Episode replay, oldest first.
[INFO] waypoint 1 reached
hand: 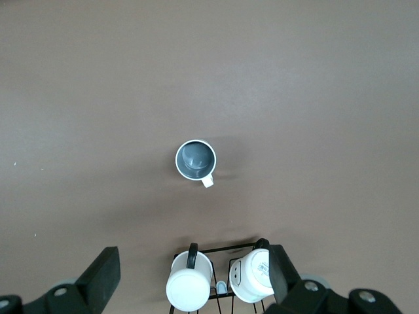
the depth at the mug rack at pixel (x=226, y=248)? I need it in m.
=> 0.630
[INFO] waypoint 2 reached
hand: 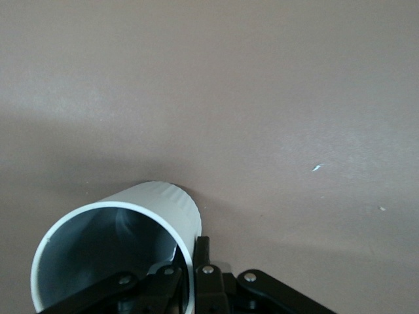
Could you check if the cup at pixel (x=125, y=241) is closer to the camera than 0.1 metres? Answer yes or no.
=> no
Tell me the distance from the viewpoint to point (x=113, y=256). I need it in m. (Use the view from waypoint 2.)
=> 0.191
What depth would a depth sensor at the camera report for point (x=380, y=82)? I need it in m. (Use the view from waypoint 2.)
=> 0.213
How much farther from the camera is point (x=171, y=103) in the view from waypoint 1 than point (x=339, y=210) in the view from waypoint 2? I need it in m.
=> 0.373
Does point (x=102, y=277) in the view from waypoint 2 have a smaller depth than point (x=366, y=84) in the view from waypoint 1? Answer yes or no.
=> yes
